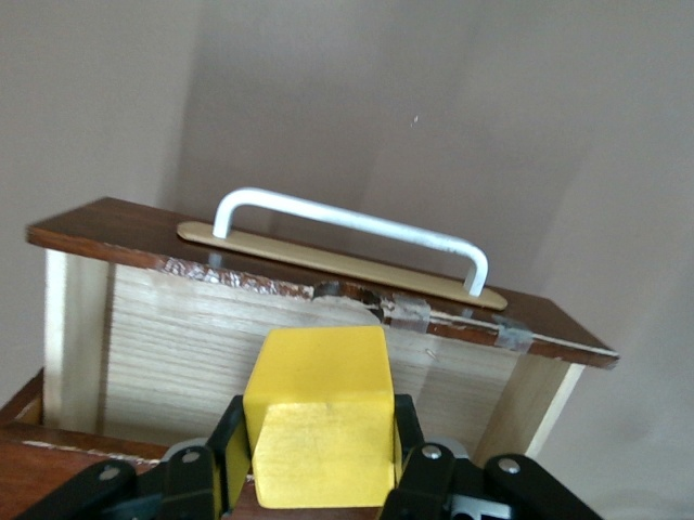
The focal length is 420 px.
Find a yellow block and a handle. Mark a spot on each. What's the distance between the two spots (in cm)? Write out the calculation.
Yellow block: at (319, 406), depth ~ 13.4 cm
Handle: at (258, 197), depth ~ 23.4 cm
Gap in the image plane ~ 9.2 cm
Depth gap = 23.4 - 13.4 = 10.0 cm
Total distance = sqrt(gap in the image plane**2 + depth gap**2) = sqrt(9.2**2 + 10.0**2) = 13.6 cm
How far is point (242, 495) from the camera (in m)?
0.225
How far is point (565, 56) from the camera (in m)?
0.351
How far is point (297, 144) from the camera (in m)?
0.365
